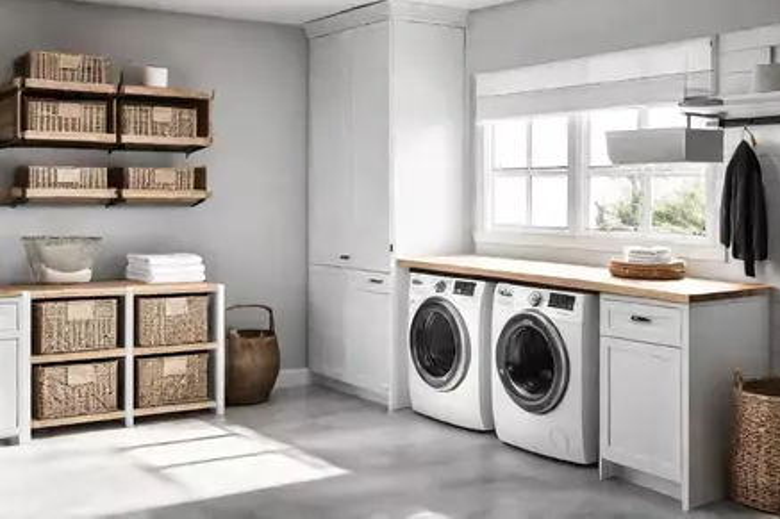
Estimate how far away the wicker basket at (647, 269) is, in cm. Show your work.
Opposite edges: (609, 269), (685, 269)
Physical span: about 35.9 cm
Span in pixels = 685 - 609 = 76 px
Focal length: about 980 px
Distance = focal length * physical span / span in pixels = 980 * 35.9 / 76 = 462.9 cm
